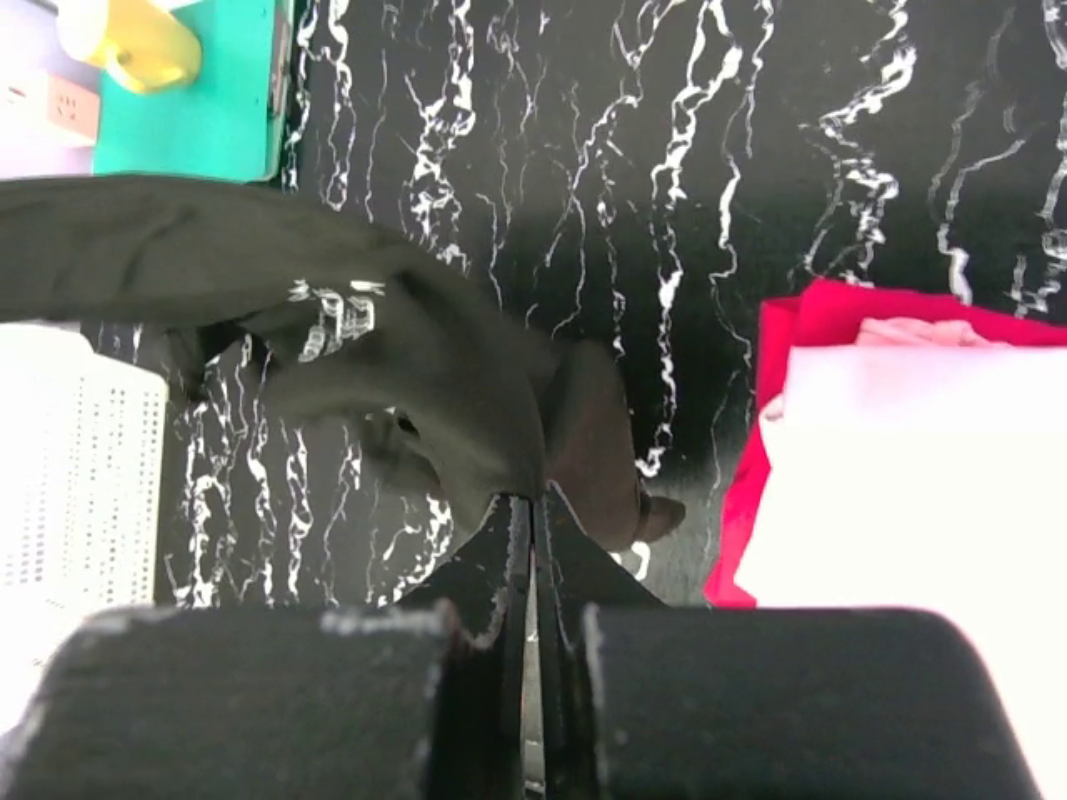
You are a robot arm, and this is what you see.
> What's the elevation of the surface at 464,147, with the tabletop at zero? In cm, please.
0.0
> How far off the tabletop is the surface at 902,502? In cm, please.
6.9
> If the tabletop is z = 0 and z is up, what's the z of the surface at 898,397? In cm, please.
7.0
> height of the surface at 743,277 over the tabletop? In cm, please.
0.0
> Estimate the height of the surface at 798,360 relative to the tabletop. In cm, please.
6.9
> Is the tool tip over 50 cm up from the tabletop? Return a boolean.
false
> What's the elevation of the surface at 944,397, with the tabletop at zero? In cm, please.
7.1
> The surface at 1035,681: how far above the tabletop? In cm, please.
5.9
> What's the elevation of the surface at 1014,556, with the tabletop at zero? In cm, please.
6.8
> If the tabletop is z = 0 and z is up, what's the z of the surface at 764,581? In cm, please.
5.5
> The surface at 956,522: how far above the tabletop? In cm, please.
6.9
